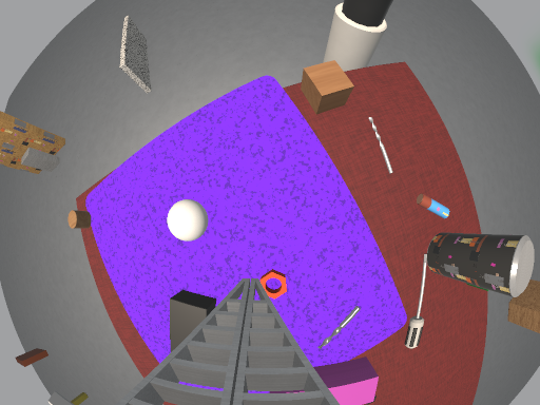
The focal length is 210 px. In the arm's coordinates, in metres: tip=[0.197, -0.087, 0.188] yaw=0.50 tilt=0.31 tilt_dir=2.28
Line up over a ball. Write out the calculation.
Ball: pixel (187, 219)
Where the gripper would land: (264, 255)
Error right in the image ≈ -0.068 m
Error up in the image ≈ 0.036 m
Image right, in the arm's axes = (cos(yaw), sin(yaw)) = (cos(0.50), sin(0.50)) = (0.878, 0.479)
Image up, in the arm's axes = (-sin(yaw), cos(yaw)) = (-0.479, 0.878)
Move = error right × image right + error up × image up = -0.068 × (0.878, 0.479) + 0.036 × (-0.479, 0.878) = (-0.077, -0.001) m
New position = tip + move = (0.197, -0.087) + (-0.077, -0.001) = (0.120, -0.088) m
Length of the move = √((-0.077)² + (-0.001)²) = 0.077 m
Lined up already (within 0.02 m)? 0.077 ≥ 0.02, so no
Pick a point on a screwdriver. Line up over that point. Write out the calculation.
Screwdriver: pixel (416, 320)
Where the gripper would land: (264, 255)
Error right in the image ≈ 0.187 m
Error up in the image ≈ -0.088 m
Image right, in the arm's axes = (cos(yaw), sin(yaw)) = (cos(0.50), sin(0.50)) = (0.878, 0.479)
Image up, in the arm's axes = (-sin(yaw), cos(yaw)) = (-0.479, 0.878)
Move = error right × image right + error up × image up = 0.187 × (0.878, 0.479) + (-0.088) × (-0.479, 0.878) = (0.206, 0.012) m
New position = tip + move = (0.197, -0.087) + (0.206, 0.012) = (0.403, -0.075) m
Length of the move = √(0.206² + 0.012²) = 0.206 m
Lined up already (within 0.02 m)? 0.206 ≥ 0.02, so no
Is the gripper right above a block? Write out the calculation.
Block: pixel (187, 314)
Where the gripper would land: (264, 255)
Error right in the image ≈ -0.077 m
Error up in the image ≈ -0.063 m
Image right, in the arm's axes = (cos(yaw), sin(yaw)) = (cos(0.50), sin(0.50)) = (0.878, 0.479)
Image up, in the arm's axes = (-sin(yaw), cos(yaw)) = (-0.479, 0.878)
Move = error right × image right + error up × image up = -0.077 × (0.878, 0.479) + (-0.063) × (-0.479, 0.878) = (-0.037, -0.092) m
New position = tip + move = (0.197, -0.087) + (-0.037, -0.092) = (0.160, -0.179) m
Length of the move = √((-0.037)² + (-0.092)²) = 0.099 m
Lined up (within 0.02 m)? 0.099 ≥ 0.02, so no
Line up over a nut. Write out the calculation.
Nut: pixel (274, 291)
Where the gripper would land: (264, 255)
Error right in the image ≈ 0.013 m
Error up in the image ≈ -0.038 m
Image right, in the arm's axes = (cos(yaw), sin(yaw)) = (cos(0.50), sin(0.50)) = (0.878, 0.479)
Image up, in the arm's axes = (-sin(yaw), cos(yaw)) = (-0.479, 0.878)
Move = error right × image right + error up × image up = 0.013 × (0.878, 0.479) + (-0.038) × (-0.479, 0.878) = (0.030, -0.027) m
New position = tip + move = (0.197, -0.087) + (0.030, -0.027) = (0.227, -0.114) m
Length of the move = √(0.030² + (-0.027)²) = 0.040 m
Lined up already (within 0.02 m)? 0.040 ≥ 0.02, so no
